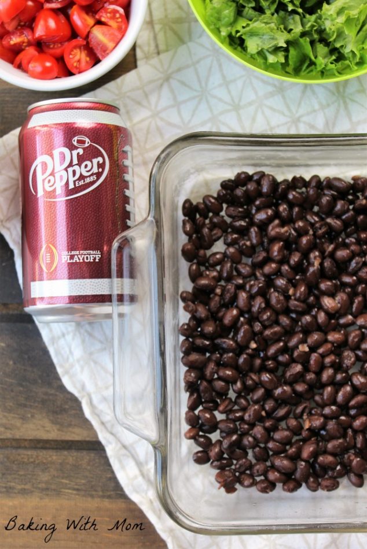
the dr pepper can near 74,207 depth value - 0.510 m
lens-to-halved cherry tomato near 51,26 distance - 0.526 m
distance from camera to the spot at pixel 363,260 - 0.558 m
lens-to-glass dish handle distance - 0.559 m
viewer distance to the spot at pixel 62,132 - 0.502 m
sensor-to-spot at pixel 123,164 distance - 0.523 m
